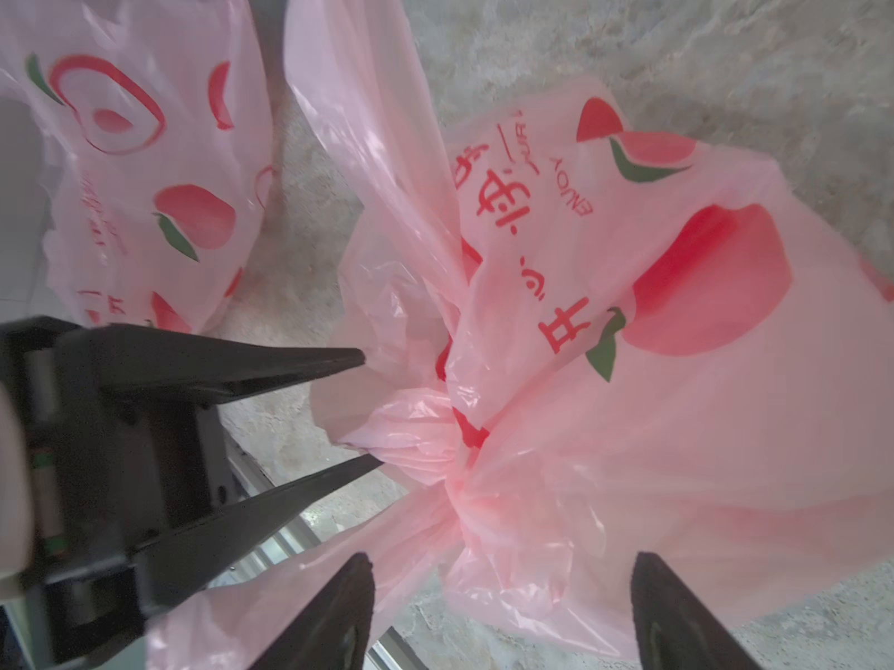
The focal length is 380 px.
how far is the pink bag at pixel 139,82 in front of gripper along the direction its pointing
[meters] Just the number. 0.292
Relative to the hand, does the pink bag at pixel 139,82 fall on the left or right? left
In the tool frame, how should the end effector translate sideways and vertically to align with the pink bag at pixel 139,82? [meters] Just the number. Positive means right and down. -0.291, -0.135
